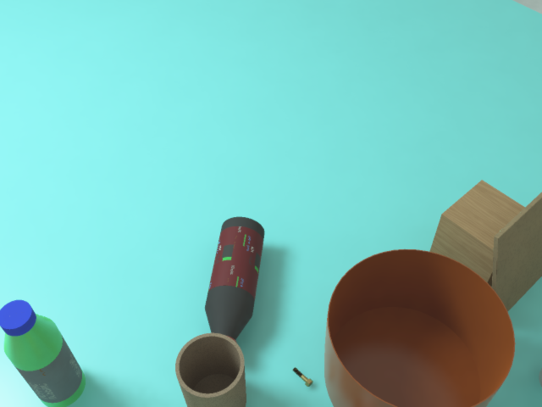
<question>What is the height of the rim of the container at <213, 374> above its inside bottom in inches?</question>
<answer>~3 in</answer>
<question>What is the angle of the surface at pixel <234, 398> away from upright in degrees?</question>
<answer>~1°</answer>
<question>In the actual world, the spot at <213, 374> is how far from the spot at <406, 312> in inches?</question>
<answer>~9 in</answer>
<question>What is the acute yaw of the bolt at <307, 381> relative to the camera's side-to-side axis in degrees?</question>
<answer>~45°</answer>
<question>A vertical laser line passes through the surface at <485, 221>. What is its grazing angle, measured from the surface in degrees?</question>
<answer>~90°</answer>
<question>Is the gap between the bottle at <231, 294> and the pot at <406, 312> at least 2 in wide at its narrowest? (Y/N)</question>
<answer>Y</answer>
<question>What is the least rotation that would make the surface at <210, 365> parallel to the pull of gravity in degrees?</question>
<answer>~1°</answer>
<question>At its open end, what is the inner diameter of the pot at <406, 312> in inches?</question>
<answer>~7 in</answer>
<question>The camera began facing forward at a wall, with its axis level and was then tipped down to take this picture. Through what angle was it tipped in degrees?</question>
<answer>~49°</answer>
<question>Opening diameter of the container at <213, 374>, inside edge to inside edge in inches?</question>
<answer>~2 in</answer>
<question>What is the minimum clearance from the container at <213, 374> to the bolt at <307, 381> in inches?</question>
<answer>~2 in</answer>
